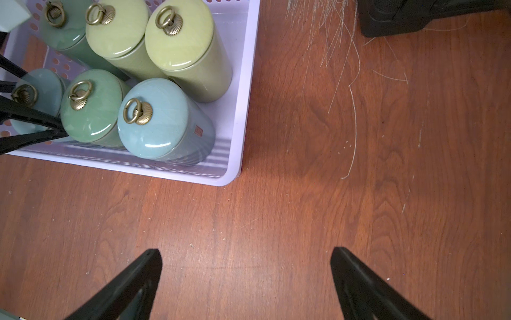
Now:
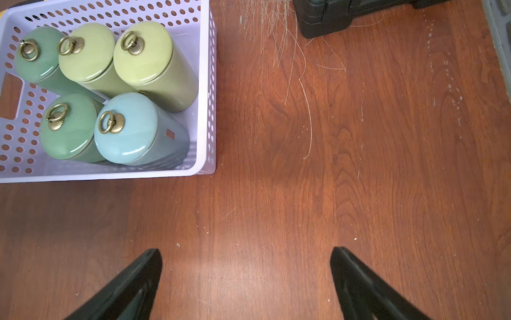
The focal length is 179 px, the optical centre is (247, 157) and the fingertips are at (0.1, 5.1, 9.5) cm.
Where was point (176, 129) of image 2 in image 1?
[203, 124]
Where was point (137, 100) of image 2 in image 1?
[168, 90]
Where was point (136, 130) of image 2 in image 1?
[163, 123]
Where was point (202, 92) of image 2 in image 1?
[242, 91]
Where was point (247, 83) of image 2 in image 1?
[288, 80]
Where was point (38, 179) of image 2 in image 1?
[56, 160]
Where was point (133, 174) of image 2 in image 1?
[155, 172]
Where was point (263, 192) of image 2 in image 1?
[289, 207]
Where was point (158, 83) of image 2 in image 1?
[191, 71]
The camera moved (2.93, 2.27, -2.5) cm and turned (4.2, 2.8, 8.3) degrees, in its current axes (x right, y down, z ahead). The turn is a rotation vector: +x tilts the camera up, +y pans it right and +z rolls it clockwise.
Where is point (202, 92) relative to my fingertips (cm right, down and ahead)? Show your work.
Same point in image 1: (242, 91)
Lens distortion: small
Corrected for the turn = (242, 91) rotated by (-4.2, -2.8, -8.3) degrees = (225, 107)
Shift in x = 225 - 202 = 23 px
Pixels from centre = 225 - 247 = -22 px
Depth = (focal length * move right - pixels from centre * move ahead) / shift = (179 * 2.93 - (-22) * (-2.5)) / 23 = (524.47 - 55) / 23 = 469.47 / 23 = 20.4 cm
Right of the camera ~ -5.1 cm
Down from the camera ~ -6.8 cm
Offset = (right, down, depth) - fingertips = (-5.1, -6.8, 20.4) - (0.1, 5.1, 9.5) = (-5.2, -11.9, 10.9) cm
Would closing now pinch that exact spot? no
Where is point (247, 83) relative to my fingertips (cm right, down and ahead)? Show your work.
Same point in image 1: (288, 80)
Lens distortion: small
Corrected for the turn = (288, 80) rotated by (-4.2, -2.8, -8.3) degrees = (268, 91)
Shift in x = 268 - 247 = 21 px
Pixels from centre = 268 - 247 = 21 px
Depth = (focal length * move right - pixels from centre * move ahead) / shift = (179 * 2.93 - 21 * (-2.5)) / 21 = (524.47 - (-52.5)) / 21 = 576.97 / 21 = 27.5 cm
Right of the camera ~ 0.1 cm
Down from the camera ~ -10.6 cm
Offset = (right, down, depth) - fingertips = (0.1, -10.6, 27.5) - (0.1, 5.1, 9.5) = (0.0, -15.7, 18.0) cm
Would closing now pinch that exact spot? no
